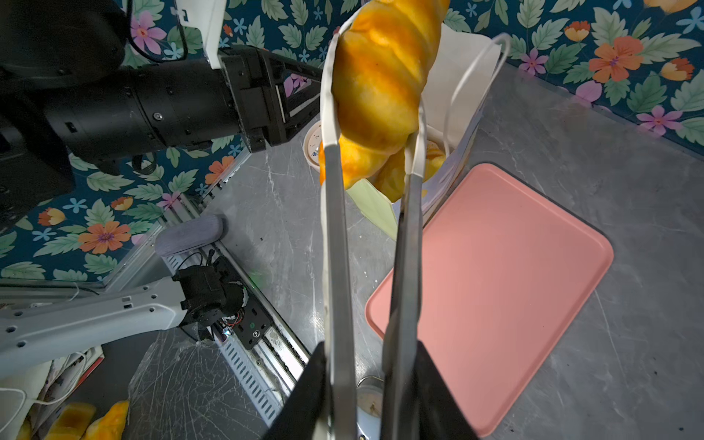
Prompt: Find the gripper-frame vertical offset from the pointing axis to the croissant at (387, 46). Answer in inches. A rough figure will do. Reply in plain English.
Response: You'd move 4 in up.

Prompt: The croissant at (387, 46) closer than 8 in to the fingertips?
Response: yes

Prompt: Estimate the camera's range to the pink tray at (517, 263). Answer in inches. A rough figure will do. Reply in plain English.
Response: Close to 17 in.

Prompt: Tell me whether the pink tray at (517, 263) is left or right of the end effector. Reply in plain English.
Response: For the pink tray at (517, 263), it's right.

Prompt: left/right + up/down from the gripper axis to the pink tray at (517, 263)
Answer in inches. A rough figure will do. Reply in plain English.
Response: Move 11 in right and 7 in down.

